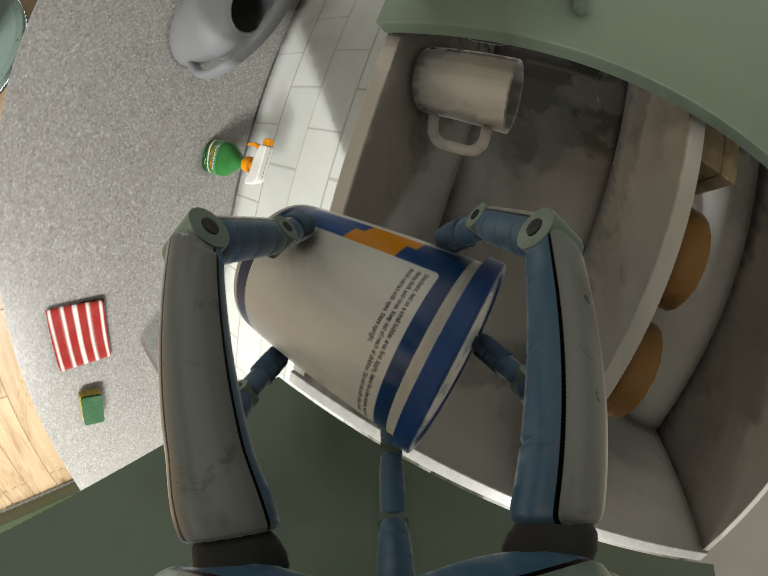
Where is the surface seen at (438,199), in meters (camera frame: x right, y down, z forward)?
(0.084, -0.137, 0.457)

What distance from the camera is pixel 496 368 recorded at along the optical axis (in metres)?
0.16

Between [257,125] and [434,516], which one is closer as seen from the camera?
[434,516]

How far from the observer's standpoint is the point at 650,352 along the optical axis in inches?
7.44

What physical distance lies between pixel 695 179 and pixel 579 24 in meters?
0.14

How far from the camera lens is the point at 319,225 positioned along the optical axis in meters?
0.16

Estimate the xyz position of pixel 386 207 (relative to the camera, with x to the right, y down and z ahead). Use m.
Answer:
(0.003, -0.086, 0.321)

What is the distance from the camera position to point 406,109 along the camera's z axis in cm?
26.8

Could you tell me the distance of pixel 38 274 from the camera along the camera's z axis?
0.33 meters

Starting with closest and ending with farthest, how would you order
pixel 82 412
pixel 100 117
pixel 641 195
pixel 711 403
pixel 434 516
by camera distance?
pixel 434 516 → pixel 641 195 → pixel 711 403 → pixel 100 117 → pixel 82 412

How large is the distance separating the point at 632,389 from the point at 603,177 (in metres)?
0.34

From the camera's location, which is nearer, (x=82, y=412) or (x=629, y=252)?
(x=629, y=252)

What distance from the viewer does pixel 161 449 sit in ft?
0.56

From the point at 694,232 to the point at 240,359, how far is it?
998 millimetres

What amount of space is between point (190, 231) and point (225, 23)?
548 mm

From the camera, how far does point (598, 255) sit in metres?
0.32

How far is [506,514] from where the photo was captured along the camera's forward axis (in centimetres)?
19.5

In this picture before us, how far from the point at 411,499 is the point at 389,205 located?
28.5cm

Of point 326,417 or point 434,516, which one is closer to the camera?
point 434,516

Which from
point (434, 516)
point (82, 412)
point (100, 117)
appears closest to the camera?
point (434, 516)

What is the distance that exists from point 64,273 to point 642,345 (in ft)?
2.95

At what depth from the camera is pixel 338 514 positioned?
176 millimetres

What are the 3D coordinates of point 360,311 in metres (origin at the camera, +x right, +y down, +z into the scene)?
(-0.010, 0.010, 0.124)
